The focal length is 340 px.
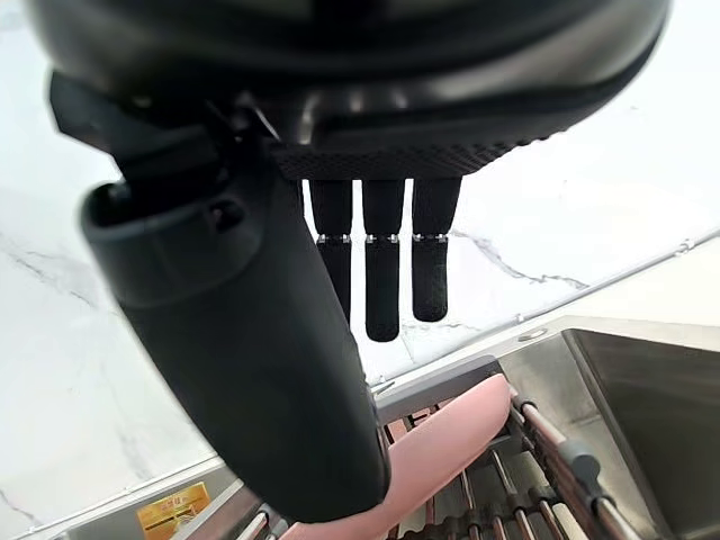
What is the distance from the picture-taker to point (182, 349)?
0.185 ft

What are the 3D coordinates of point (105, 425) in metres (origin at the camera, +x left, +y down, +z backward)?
(0.456, 0.268, -0.595)

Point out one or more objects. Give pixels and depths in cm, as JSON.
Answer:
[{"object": "pink dish", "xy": [440, 449], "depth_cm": 16.3}]

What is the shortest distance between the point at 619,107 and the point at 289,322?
58.2cm

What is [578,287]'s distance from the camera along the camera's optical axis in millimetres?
450

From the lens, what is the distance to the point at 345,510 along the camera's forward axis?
0.080 metres

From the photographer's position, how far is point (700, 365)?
15.8 centimetres

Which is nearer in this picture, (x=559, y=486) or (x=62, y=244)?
(x=559, y=486)

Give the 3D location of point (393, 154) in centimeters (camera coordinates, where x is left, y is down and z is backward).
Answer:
(-0.6, -2.6, -7.5)

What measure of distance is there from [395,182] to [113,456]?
0.738 metres

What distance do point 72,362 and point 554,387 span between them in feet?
2.532

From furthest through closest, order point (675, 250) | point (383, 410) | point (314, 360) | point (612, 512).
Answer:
1. point (675, 250)
2. point (383, 410)
3. point (612, 512)
4. point (314, 360)

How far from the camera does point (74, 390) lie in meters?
0.614

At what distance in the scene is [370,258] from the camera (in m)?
0.141

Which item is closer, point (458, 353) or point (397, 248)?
point (397, 248)

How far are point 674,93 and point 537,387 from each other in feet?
1.485

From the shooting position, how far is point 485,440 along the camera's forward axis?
179 millimetres

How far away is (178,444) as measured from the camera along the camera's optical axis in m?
0.561
